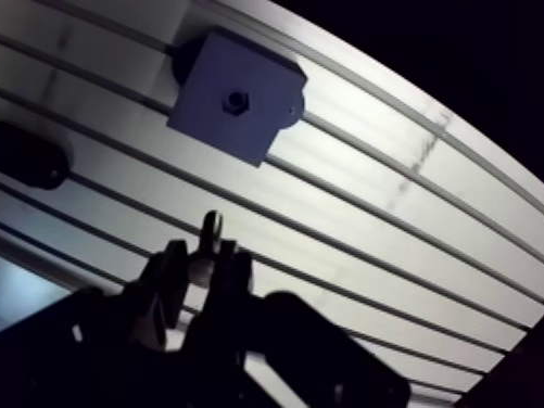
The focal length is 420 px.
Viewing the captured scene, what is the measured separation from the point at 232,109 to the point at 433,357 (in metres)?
0.444

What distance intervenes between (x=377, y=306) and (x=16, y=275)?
1.392 ft

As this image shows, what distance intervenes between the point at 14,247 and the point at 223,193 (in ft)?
0.844

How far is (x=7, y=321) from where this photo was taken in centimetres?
44.9

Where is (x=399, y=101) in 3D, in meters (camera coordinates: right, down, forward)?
(0.116, -0.094, 0.361)

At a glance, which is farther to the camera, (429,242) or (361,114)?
(429,242)

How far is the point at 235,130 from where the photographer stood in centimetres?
29.0

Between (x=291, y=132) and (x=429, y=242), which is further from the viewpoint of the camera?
(x=429, y=242)

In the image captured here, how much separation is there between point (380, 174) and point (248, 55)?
7.16 inches

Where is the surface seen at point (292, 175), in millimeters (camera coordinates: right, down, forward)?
(19, -27, 385)

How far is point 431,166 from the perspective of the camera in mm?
382

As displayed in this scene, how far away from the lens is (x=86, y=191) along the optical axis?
38.3cm

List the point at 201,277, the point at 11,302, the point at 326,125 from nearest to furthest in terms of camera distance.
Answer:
the point at 201,277
the point at 326,125
the point at 11,302

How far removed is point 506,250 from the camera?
0.433 meters

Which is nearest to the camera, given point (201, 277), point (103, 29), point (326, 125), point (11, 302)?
point (201, 277)

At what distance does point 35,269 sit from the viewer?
0.413 metres

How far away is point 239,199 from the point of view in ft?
1.310

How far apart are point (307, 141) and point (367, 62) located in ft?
0.291

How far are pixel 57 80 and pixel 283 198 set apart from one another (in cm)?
24.1

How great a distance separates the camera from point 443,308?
1.540ft

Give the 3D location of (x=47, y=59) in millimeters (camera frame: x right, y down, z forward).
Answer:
(-207, -134, 326)

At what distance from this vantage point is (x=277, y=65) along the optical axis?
270 millimetres

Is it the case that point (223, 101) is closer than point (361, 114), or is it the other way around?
point (223, 101)
